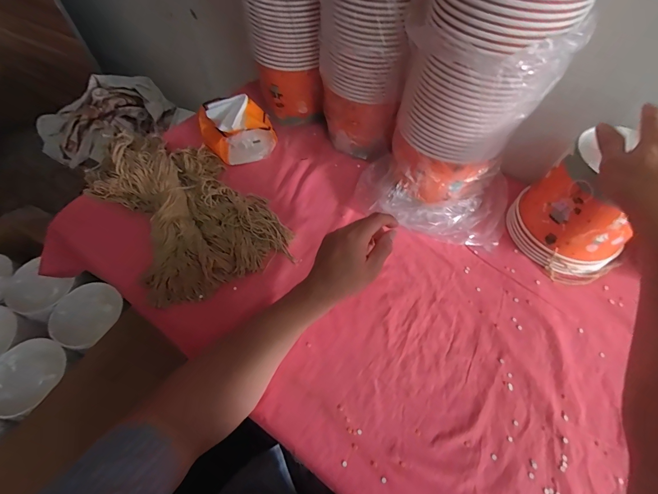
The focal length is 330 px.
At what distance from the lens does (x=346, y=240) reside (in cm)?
42.4

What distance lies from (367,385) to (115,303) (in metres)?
0.758

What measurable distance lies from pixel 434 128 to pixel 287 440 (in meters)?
0.447

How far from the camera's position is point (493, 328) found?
1.591 feet

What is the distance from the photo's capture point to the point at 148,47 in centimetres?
131.7

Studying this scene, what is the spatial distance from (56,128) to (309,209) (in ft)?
3.193

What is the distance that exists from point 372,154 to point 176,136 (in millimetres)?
395

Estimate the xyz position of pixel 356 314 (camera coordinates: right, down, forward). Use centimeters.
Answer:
(4.2, 10.1, 50.0)

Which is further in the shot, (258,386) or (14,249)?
(14,249)

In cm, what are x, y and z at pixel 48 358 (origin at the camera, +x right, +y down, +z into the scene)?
(-65.9, 26.1, 78.3)

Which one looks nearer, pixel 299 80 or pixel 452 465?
pixel 452 465

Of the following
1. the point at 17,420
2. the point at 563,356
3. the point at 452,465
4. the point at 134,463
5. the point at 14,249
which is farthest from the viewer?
the point at 14,249

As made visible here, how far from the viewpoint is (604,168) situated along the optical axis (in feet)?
1.315

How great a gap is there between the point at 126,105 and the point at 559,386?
124.8 centimetres

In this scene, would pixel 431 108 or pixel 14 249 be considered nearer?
pixel 431 108

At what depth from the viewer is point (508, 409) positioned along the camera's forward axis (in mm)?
431

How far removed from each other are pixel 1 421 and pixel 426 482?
0.857 m

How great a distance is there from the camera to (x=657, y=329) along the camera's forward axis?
0.930 feet

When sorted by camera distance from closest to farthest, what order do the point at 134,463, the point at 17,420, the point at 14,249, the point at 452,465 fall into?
the point at 134,463 < the point at 452,465 < the point at 17,420 < the point at 14,249

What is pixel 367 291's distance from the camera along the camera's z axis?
0.518m

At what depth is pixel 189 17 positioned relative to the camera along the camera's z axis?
3.909 feet

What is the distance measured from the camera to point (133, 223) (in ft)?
1.997

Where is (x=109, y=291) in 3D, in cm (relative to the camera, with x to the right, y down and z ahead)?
(-57.7, 11.7, 87.6)
